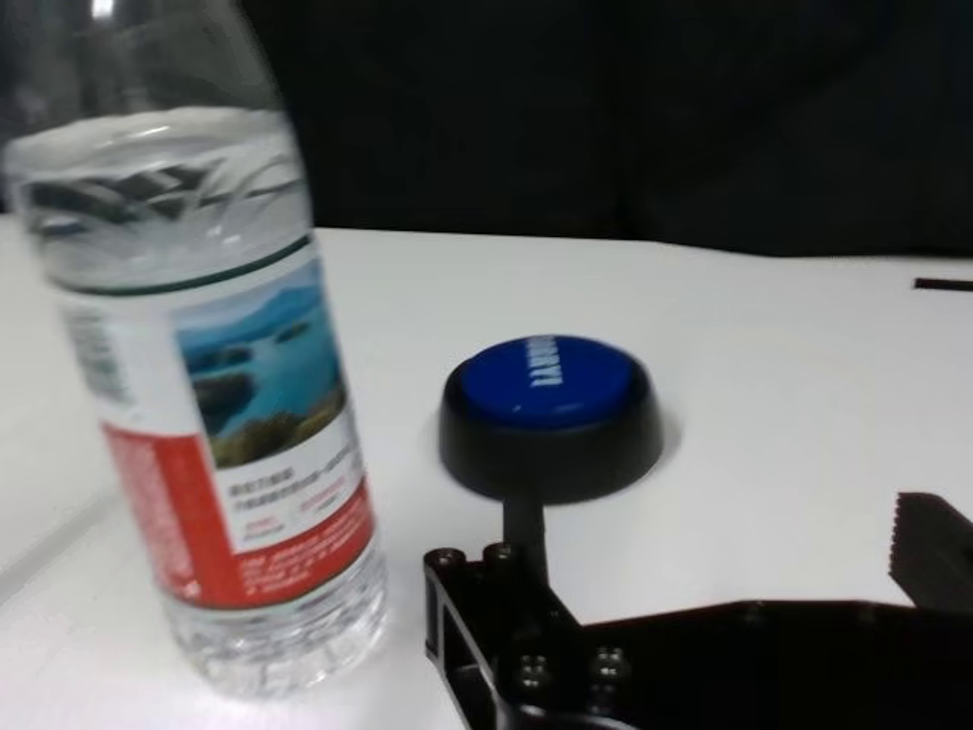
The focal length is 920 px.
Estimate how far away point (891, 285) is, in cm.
46.6
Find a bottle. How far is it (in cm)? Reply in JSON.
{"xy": [154, 166], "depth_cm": 18.2}
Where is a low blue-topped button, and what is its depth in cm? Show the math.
Pixel: (549, 380)
Edge pixels: (461, 382), (631, 382)
Size in the image = 631 − 461 = 170 px
Real size ≈ 6.3 cm
Distance from the camera = focal length × real size / size in the image = 920 × 6.3 / 170 = 34.1 cm
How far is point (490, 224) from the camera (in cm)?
61.9
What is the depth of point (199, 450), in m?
0.207
